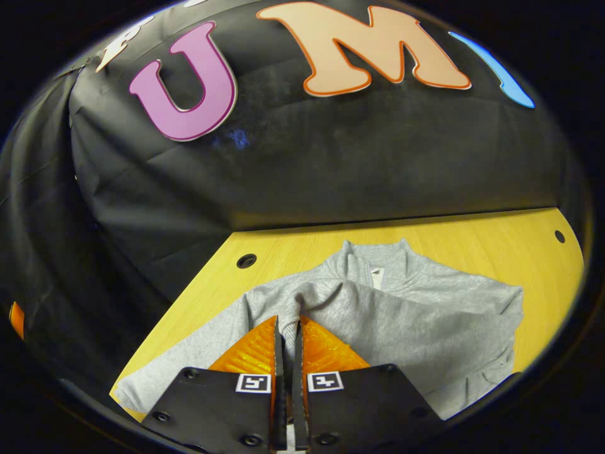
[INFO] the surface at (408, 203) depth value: 0.40 m
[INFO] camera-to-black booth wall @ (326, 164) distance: 0.39 m
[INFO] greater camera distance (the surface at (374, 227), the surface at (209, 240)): The surface at (209, 240)
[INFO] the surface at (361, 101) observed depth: 0.29 m
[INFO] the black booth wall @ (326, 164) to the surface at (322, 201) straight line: 0.10 m
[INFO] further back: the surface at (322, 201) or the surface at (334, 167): The surface at (322, 201)
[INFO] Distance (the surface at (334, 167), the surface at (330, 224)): 0.18 m
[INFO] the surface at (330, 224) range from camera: 0.52 m
